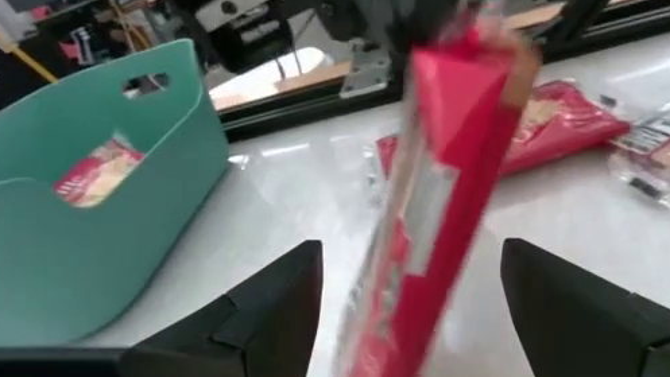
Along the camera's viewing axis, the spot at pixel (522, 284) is 9.1 centimetres out.
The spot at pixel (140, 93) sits 46.4 centimetres from the camera.
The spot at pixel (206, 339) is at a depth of 6.3 centimetres.
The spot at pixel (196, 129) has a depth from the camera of 39.1 centimetres.
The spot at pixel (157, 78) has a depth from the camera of 45.2 centimetres.
